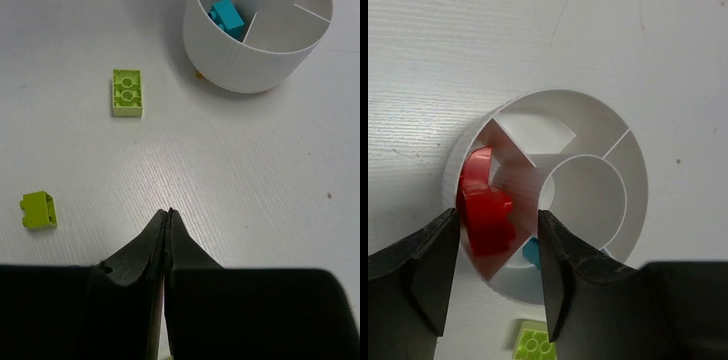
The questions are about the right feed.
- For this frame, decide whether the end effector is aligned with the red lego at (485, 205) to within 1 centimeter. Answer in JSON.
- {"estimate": false}
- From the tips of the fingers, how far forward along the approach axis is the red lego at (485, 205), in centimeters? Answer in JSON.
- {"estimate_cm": 2.0}
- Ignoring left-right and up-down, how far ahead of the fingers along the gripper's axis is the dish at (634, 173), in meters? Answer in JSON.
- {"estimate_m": 0.068}
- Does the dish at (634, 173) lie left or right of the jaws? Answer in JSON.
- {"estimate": "right"}
